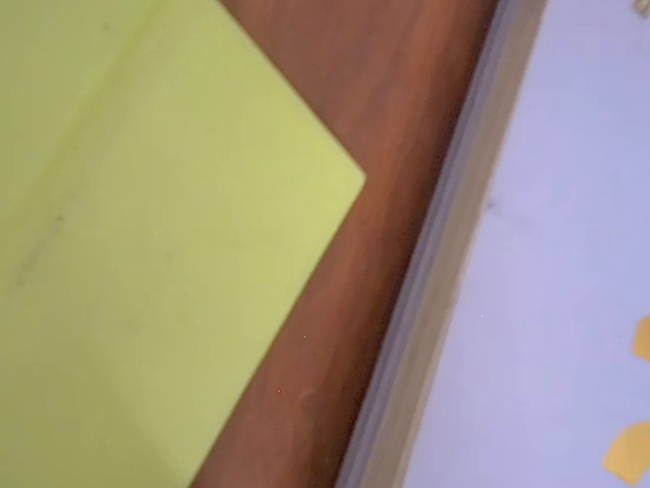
i need the depth for the spot at <307, 234>
[centimeters] Tell me briefly.

Roughly 9.0 cm from the viewpoint.

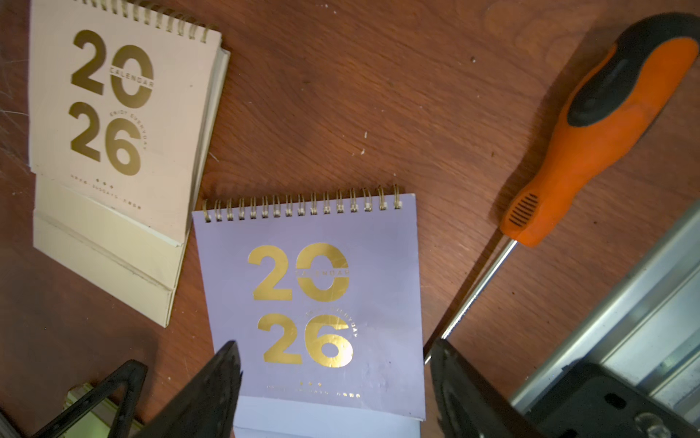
i need the depth for the spot at <540, 27>
[centimeters] Tell me briefly.

Roughly 12.1 cm from the viewpoint.

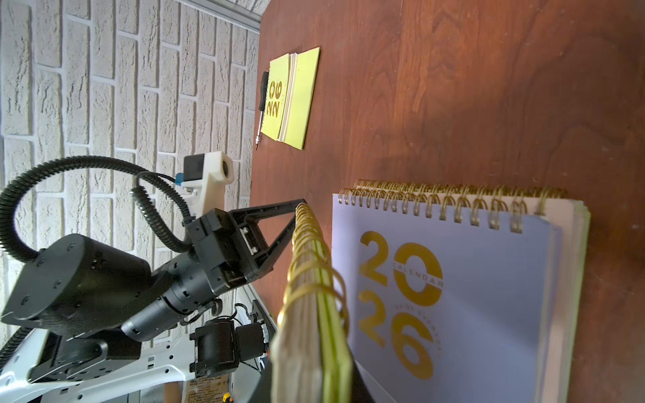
i need the depth for the spot at <287, 325>
[centimeters] Tell me briefly.

Roughly 6.4 cm from the viewpoint.

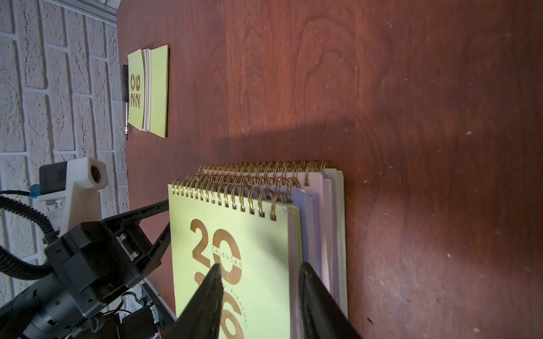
i need the depth for the black screwdriver at <125, 97>
[centimeters] Tell me briefly.

Roughly 48.6 cm from the viewpoint.

